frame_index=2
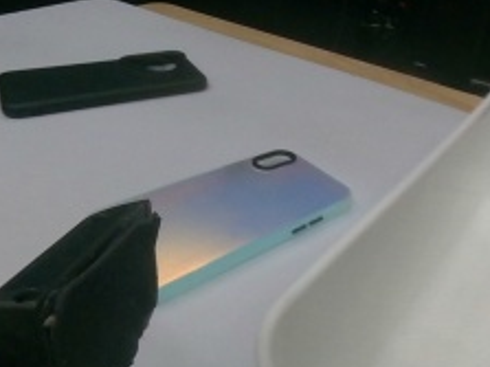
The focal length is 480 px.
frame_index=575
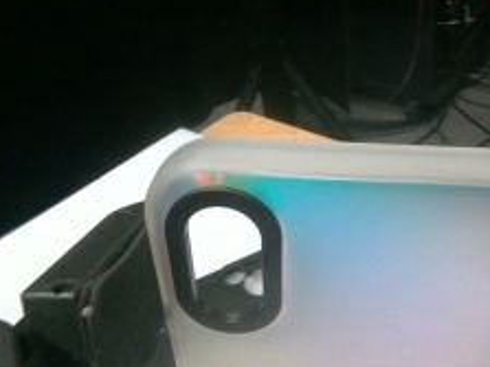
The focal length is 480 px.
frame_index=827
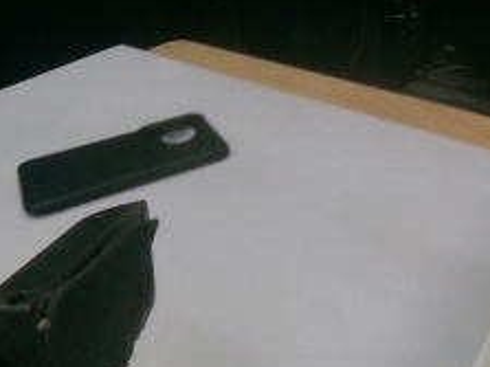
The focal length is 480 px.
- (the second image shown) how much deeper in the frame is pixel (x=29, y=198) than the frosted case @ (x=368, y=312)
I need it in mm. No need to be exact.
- 1108 mm
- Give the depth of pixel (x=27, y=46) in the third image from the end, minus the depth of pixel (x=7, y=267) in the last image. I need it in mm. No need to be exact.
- 186 mm
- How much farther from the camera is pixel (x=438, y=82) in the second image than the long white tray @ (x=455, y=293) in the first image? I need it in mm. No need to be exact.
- 1430 mm
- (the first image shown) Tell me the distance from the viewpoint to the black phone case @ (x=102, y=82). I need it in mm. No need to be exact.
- 424 mm
